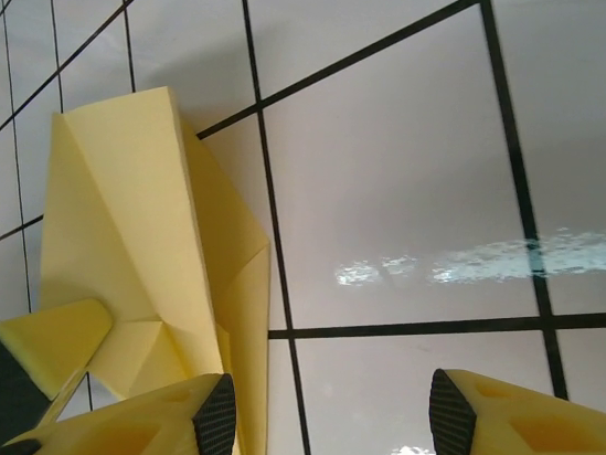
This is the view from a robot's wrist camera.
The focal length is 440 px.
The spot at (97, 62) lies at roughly 0.293m from the camera.
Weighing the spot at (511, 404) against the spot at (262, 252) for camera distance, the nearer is the spot at (511, 404).
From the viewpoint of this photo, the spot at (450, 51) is 0.138m away.
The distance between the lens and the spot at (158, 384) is 0.183m.
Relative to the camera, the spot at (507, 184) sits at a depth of 0.127m.
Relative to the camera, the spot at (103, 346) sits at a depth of 0.188m.
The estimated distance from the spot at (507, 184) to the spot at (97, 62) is 0.274m.
